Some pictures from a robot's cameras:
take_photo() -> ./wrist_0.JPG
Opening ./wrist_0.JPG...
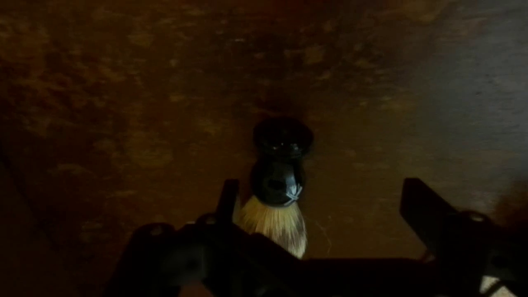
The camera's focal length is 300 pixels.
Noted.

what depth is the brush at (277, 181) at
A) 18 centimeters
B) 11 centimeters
A) 18 centimeters
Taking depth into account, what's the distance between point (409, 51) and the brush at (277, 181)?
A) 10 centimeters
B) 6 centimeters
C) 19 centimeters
A) 10 centimeters
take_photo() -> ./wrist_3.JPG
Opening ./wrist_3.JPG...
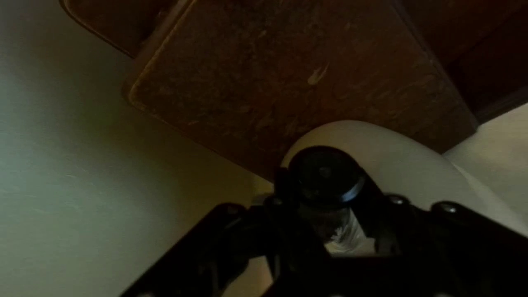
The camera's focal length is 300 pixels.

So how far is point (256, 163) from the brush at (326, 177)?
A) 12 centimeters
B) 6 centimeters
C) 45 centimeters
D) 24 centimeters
D) 24 centimeters
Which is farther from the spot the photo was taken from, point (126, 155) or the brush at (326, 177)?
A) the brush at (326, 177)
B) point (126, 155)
B) point (126, 155)
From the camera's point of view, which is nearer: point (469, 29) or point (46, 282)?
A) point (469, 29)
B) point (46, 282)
B) point (46, 282)
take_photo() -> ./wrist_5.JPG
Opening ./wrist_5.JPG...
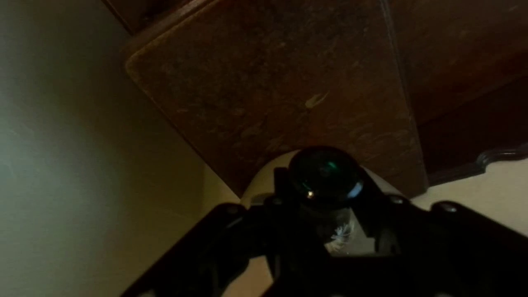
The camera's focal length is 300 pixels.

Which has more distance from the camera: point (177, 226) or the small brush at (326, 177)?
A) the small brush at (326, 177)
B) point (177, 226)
B) point (177, 226)
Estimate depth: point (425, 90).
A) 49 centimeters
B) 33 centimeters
A) 49 centimeters
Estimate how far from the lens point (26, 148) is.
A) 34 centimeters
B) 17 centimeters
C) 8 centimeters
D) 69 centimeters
A) 34 centimeters
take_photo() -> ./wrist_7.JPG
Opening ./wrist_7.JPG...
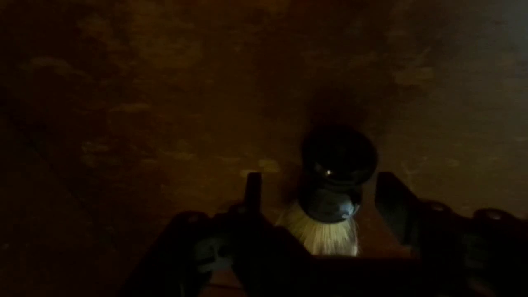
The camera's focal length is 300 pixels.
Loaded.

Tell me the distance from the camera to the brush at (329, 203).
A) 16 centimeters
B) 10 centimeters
A) 16 centimeters
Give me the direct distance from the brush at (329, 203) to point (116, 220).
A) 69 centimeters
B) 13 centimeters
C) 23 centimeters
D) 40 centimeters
C) 23 centimeters
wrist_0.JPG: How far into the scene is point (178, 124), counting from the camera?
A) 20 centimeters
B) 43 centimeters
A) 20 centimeters
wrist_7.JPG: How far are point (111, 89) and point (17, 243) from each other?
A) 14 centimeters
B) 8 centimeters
A) 14 centimeters
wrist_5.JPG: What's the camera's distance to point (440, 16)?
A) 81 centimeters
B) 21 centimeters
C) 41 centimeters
C) 41 centimeters
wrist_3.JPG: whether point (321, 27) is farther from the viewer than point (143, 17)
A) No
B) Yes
A) No
